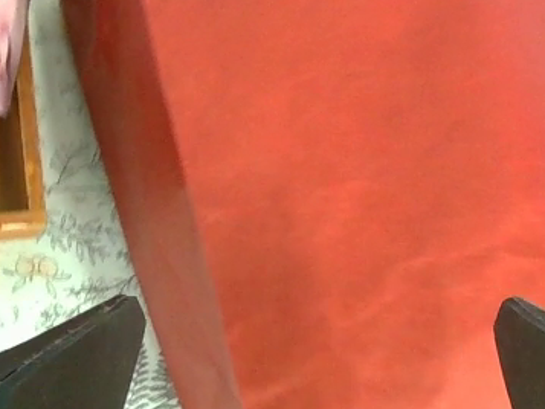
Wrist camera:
Would the fingertips stop short of the bag seen at x=353, y=90 with the gripper advancing 0.06 m? Yes or no?
Yes
Which way along the left-right axis of the frame is the hand from the bag seen at x=353, y=90?
Left
